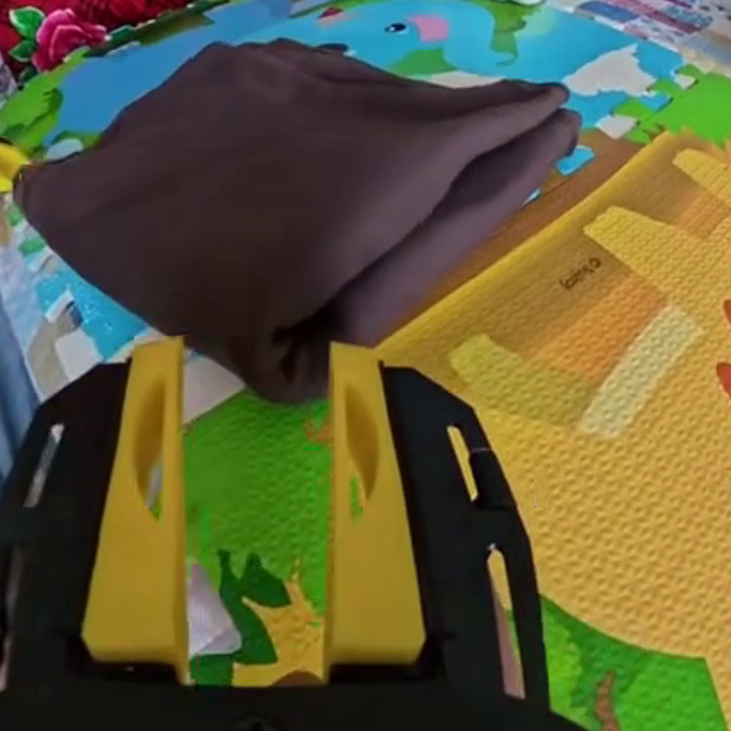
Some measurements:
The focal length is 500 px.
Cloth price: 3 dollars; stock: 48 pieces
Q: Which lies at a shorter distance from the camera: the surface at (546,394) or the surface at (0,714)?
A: the surface at (0,714)
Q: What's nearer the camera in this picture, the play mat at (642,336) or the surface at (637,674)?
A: the surface at (637,674)
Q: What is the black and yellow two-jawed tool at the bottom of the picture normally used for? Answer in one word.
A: Gripping
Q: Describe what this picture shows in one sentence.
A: A black gripper with two yellow jaws is in front of a folded dark brown cloth lying on a colourful, textured mat with cartoon pictures.
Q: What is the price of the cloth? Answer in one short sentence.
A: The cloth costs 3 dollars.
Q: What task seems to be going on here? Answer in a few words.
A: Folding a dark cloth
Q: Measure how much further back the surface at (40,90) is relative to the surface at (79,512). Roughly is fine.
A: ~58 centimeters
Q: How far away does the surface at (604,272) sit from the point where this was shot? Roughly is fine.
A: ~33 centimeters
